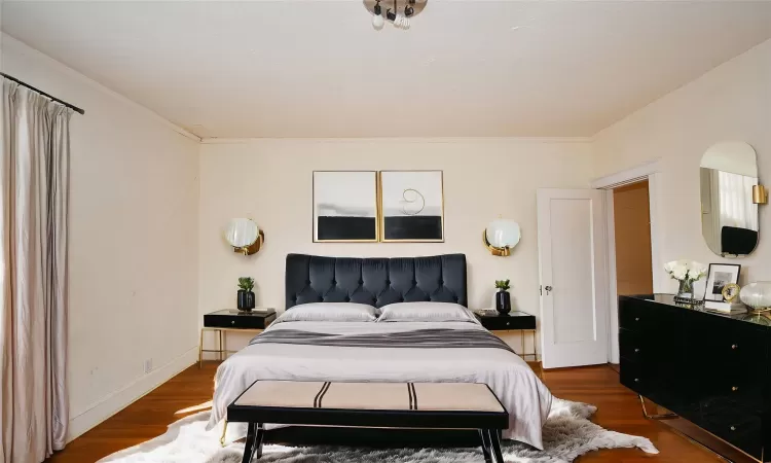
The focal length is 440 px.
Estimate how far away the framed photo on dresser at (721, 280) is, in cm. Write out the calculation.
Edge pixels: (722, 263), (722, 301)
Physical span ≈ 25.9 cm
Span in the image = 301 - 263 = 38 px
Depth = focal length × physical span / span in the image = 440 × 25.9 / 38 = 299.9 cm
